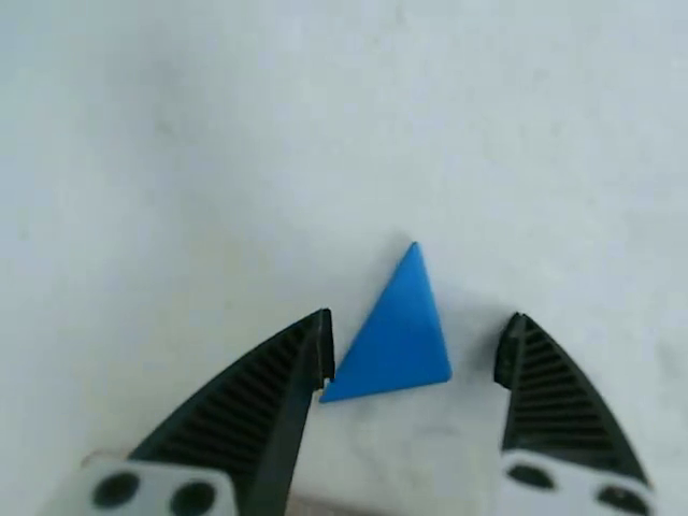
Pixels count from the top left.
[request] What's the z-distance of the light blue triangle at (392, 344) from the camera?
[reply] Roughly 13.5 cm
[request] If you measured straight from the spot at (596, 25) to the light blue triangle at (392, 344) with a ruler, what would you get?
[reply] Roughly 10.1 cm
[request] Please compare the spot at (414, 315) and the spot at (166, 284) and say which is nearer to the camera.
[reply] The spot at (414, 315)
